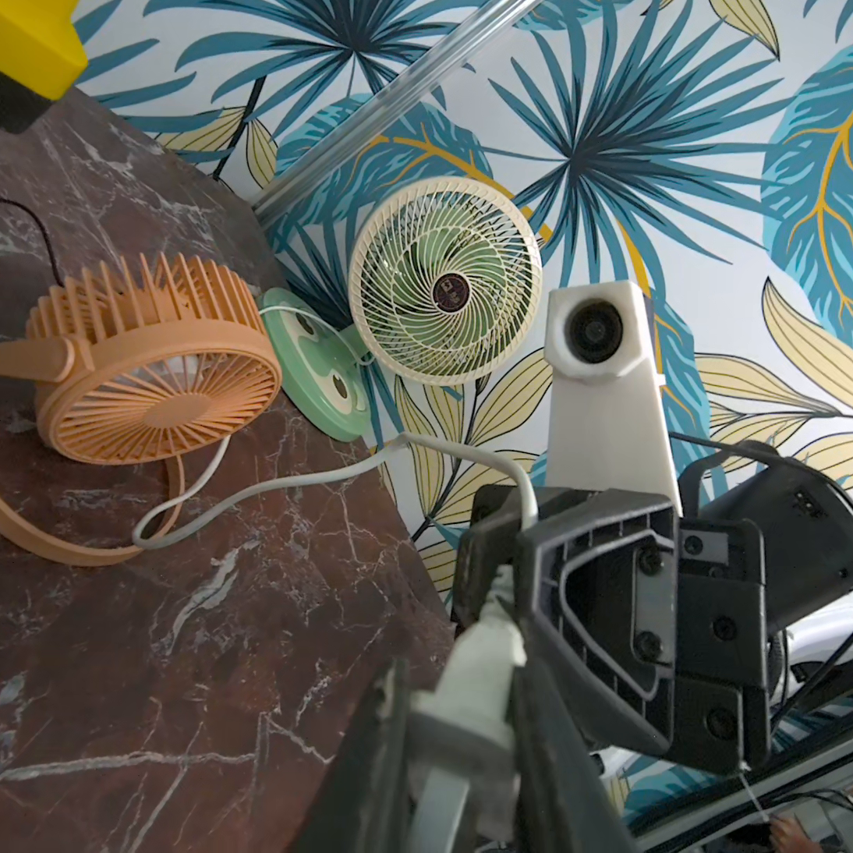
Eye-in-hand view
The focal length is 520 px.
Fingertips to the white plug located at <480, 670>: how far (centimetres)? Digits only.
0.9

